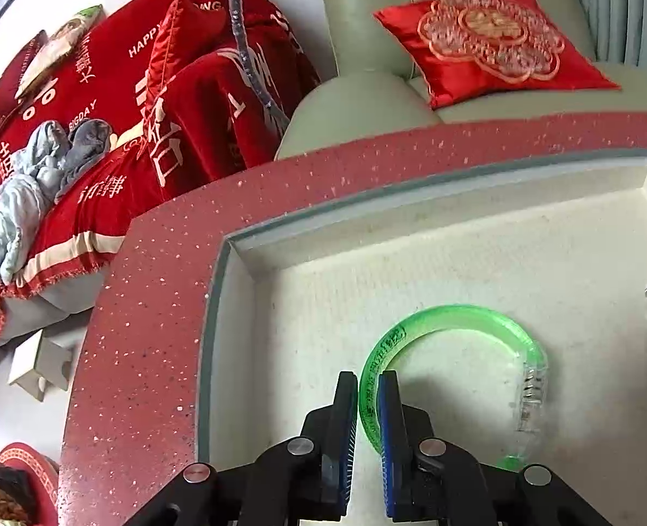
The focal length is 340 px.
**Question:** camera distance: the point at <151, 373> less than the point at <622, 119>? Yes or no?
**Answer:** Yes

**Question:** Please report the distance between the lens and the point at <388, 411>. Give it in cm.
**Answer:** 9.0

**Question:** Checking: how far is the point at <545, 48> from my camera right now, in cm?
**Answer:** 45.5

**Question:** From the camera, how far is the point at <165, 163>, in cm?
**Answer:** 55.7

